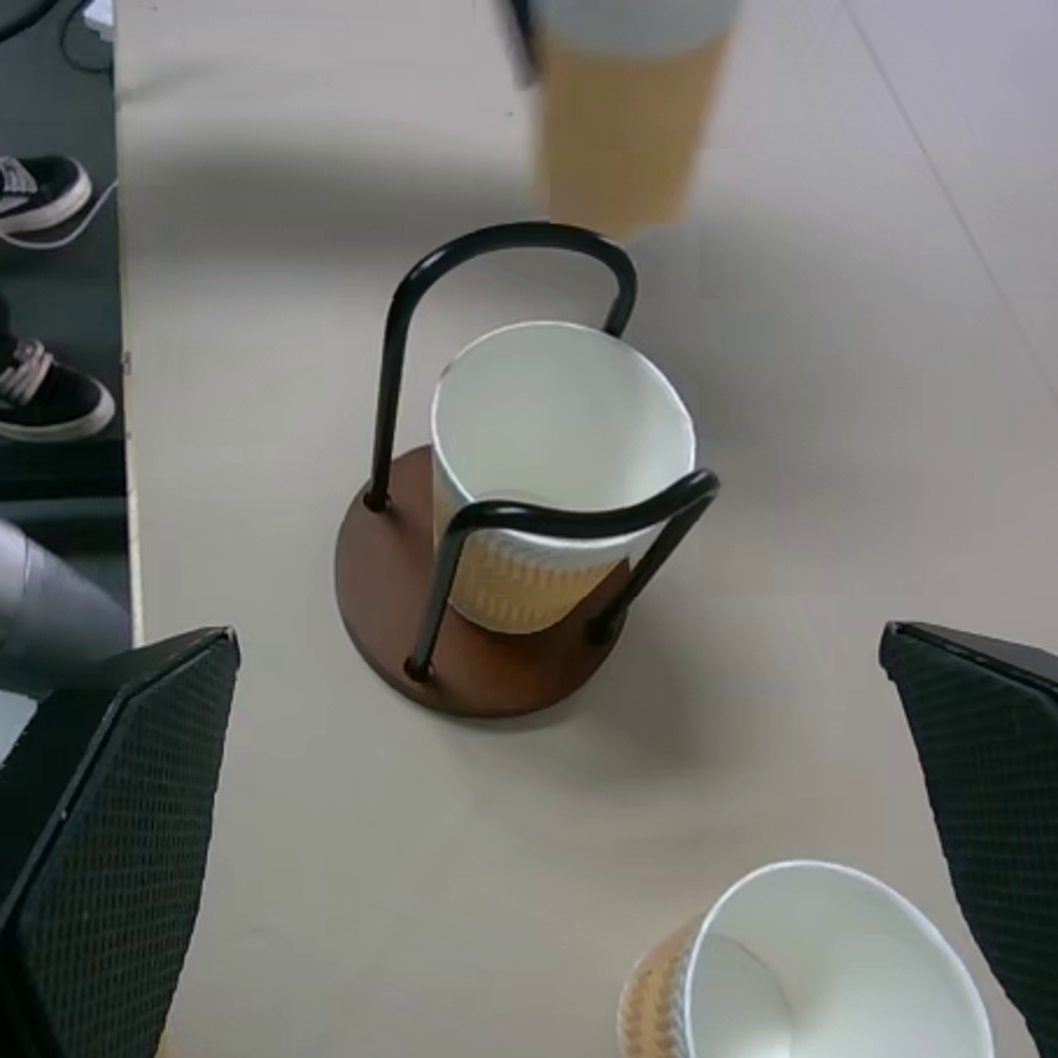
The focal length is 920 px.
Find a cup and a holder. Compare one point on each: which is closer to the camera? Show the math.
Cup: at (814, 1000), depth: about 26.6 cm
Holder: at (488, 674), depth: about 31.4 cm
Comparison: 26.6 < 31.4
Closer to the camera: cup
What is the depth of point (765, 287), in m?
0.42
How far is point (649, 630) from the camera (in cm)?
33.3
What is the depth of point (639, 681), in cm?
32.4
